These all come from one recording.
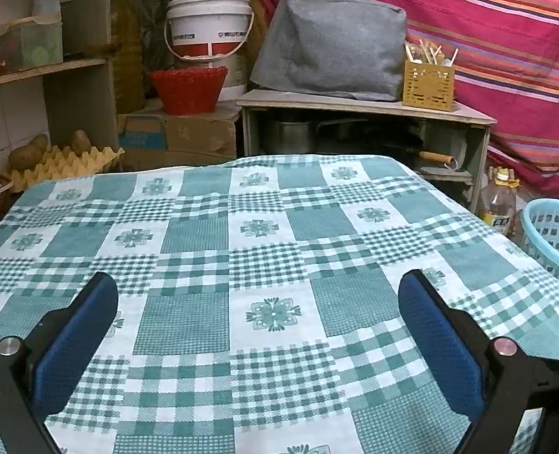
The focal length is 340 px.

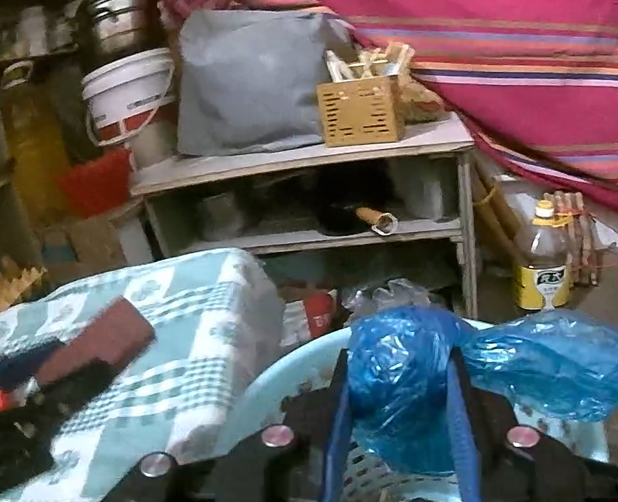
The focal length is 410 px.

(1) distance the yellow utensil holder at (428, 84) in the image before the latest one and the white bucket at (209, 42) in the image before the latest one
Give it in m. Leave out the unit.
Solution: 0.694
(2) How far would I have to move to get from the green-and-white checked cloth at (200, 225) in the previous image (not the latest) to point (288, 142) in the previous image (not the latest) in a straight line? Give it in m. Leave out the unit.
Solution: 0.679
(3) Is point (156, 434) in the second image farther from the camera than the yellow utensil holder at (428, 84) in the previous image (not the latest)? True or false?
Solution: False
